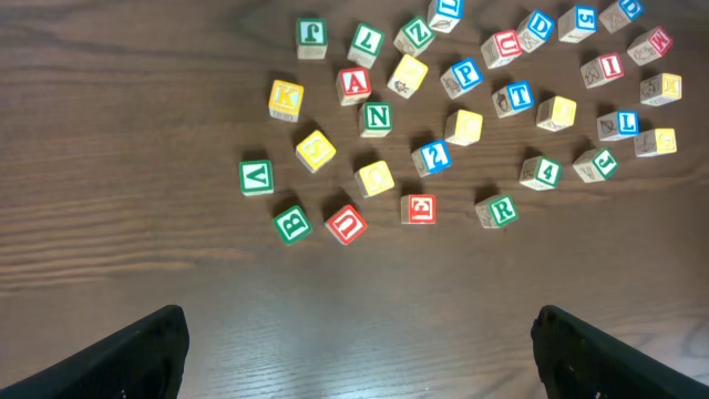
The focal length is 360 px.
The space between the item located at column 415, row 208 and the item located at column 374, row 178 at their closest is 2 cm.
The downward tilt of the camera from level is 78°.
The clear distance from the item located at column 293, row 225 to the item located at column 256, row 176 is 2 cm.
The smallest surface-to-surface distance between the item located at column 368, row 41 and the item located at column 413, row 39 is 2 cm.
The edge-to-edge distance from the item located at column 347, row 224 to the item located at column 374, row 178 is 2 cm.
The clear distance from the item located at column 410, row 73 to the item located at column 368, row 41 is 2 cm.
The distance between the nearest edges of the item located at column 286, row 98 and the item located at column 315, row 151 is 2 cm.
